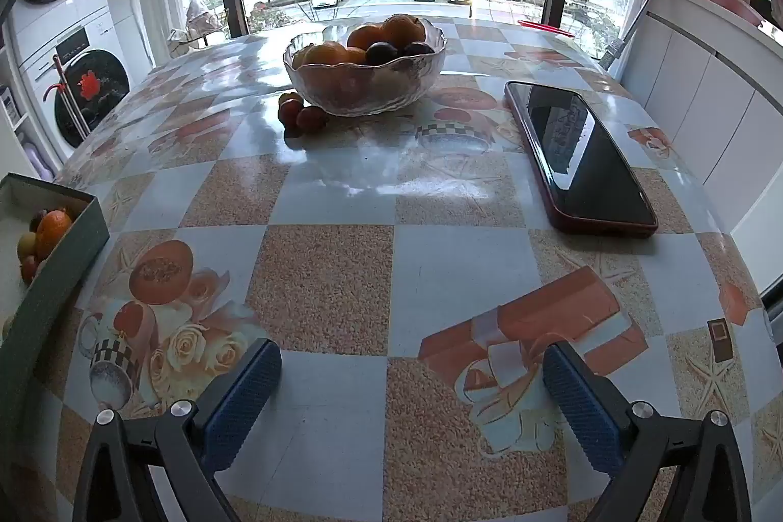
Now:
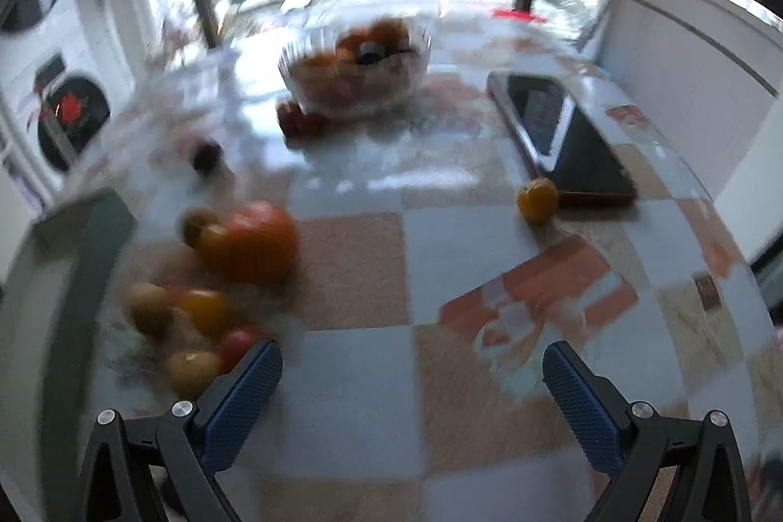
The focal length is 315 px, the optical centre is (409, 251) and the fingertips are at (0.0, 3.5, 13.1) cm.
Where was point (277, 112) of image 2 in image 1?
[279, 106]
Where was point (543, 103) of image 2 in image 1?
[564, 119]
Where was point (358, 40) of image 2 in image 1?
[371, 39]
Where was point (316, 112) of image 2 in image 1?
[318, 109]
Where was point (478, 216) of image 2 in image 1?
[480, 237]
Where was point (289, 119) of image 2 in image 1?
[289, 115]
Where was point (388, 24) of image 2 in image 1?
[402, 24]
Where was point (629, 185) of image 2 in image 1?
[648, 215]
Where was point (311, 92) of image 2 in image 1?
[314, 87]
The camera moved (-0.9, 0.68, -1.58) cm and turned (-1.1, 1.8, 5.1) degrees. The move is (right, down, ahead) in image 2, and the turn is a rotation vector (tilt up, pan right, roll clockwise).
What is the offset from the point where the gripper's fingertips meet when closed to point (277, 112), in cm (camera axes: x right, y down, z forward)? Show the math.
In image 1: (279, 106)
Lens distortion: large, but it mostly cancels out here
With the camera's turn undone = (279, 106) rotated by (1.1, -1.8, -5.1) degrees = (253, 109)
Parallax in x = 253 − 277 = -24 px
Pixels from centre = 253 − 409 = -156 px
Depth = (focal length × move right − pixels from centre × move ahead) ÷ parallax = (315 × (-0.9) − (-156) × (-1.58)) ÷ (-24) = (-283.5 − 246.48) ÷ (-24) = -529.98 ÷ (-24) = 22.1 cm
Right of the camera ≈ -10.7 cm
Down from the camera ≈ -11.3 cm
Offset = (right, down, depth) − fingertips = (-10.7, -11.3, 22.1) − (0.0, 3.5, 13.1) = (-10.7, -14.8, 9.0) cm
Between the fingers? no
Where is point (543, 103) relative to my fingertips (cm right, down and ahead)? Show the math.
In image 1: (564, 119)
Lens distortion: too large to triangulate
Depth ≈ 22.1 cm
Right of the camera ≈ 11.0 cm
Down from the camera ≈ -12.2 cm
Offset = (right, down, depth) − fingertips = (11.0, -12.2, 22.1) − (0.0, 3.5, 13.1) = (11.0, -15.7, 9.0) cm
Between the fingers? no
